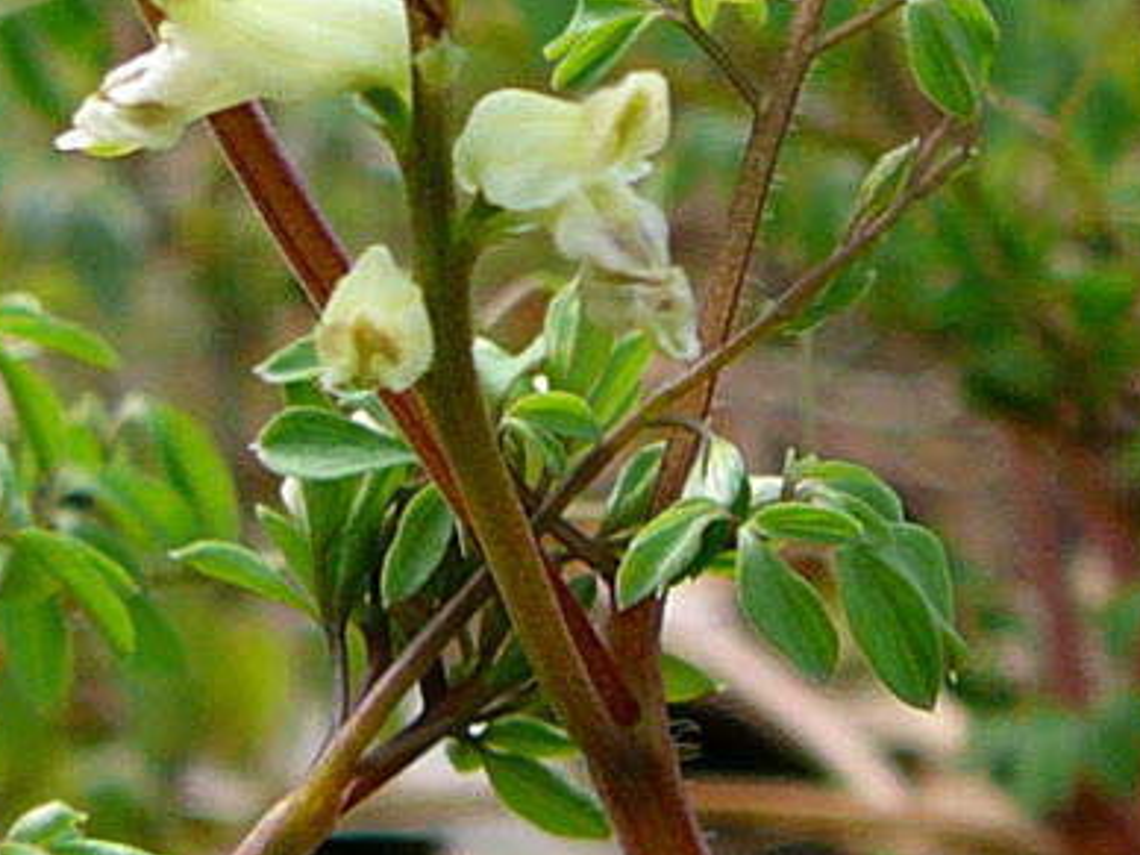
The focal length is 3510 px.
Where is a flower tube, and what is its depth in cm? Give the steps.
Position in the image: (245, 60)
Opposite edges: (60, 136), (401, 10)
Size in the image = √((401 - 60)² + (136 - 10)²) = 364 px
Actual size ≈ 1.5 cm
Distance = focal length · actual size / size in the image = 3510 · 1.5 / 364 = 14.5 cm
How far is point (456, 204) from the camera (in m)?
0.140
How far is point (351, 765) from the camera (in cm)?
15.9
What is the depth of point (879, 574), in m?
0.163
